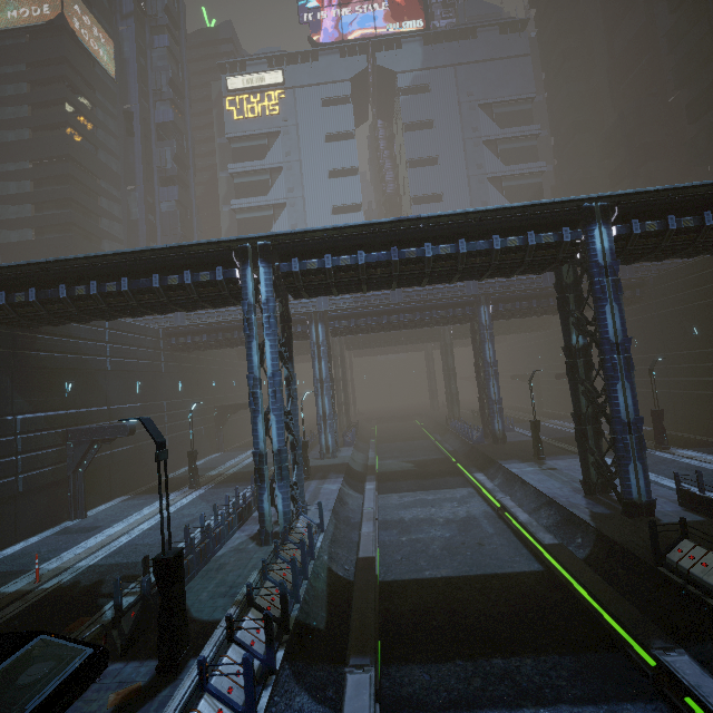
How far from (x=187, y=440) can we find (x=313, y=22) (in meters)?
67.8

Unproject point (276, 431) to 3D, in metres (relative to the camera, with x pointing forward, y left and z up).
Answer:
(14.04, 3.14, -2.96)

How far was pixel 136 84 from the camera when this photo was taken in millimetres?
50875

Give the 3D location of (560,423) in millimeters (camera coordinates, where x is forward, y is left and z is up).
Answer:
(34906, -20017, -6599)

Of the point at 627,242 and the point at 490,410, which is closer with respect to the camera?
the point at 627,242

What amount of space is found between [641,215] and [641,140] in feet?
139

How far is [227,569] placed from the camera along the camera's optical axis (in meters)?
12.3

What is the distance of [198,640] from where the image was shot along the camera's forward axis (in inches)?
349

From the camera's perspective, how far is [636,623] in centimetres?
852

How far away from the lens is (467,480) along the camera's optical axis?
76.4ft

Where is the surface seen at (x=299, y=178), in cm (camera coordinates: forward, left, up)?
(5681, 914, 2832)

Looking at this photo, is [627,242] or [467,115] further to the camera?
[467,115]

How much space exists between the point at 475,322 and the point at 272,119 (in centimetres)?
5024

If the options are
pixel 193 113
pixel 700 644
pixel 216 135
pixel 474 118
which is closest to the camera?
pixel 700 644

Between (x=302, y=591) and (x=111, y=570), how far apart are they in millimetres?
7814

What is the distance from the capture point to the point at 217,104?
61656mm

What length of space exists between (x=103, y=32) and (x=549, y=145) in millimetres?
67473

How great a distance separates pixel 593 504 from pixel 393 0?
76935 millimetres

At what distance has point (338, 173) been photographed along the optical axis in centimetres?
5681

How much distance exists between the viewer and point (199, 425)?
3434cm

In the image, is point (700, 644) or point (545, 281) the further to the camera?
point (545, 281)

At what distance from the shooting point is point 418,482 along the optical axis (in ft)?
78.2

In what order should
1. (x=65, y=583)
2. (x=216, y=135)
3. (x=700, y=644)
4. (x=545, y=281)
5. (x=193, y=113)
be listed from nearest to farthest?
1. (x=700, y=644)
2. (x=65, y=583)
3. (x=545, y=281)
4. (x=216, y=135)
5. (x=193, y=113)
